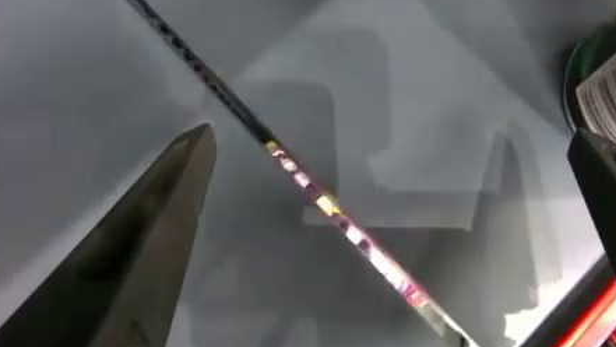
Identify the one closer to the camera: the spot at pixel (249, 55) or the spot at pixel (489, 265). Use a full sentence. From the camera's viewpoint, the closer of the spot at pixel (249, 55) and the spot at pixel (489, 265) is the spot at pixel (489, 265).
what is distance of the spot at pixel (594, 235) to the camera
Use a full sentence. The z-distance from the camera to the spot at pixel (594, 235) is 15.7 cm.
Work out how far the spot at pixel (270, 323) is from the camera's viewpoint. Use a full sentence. By my estimate, the spot at pixel (270, 323) is 16.6 cm from the camera.
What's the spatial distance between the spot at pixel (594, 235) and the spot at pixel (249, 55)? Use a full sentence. In the real scene, the spot at pixel (594, 235) and the spot at pixel (249, 55) are separated by 14.8 cm, point to point.
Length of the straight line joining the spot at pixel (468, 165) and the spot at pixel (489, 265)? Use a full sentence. The vector from the spot at pixel (468, 165) to the spot at pixel (489, 265) has a length of 3.7 cm.
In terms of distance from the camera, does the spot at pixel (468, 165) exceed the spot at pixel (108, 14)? No
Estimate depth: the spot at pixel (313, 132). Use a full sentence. Along the camera's viewing axis, the spot at pixel (313, 132) is 17.9 cm out.
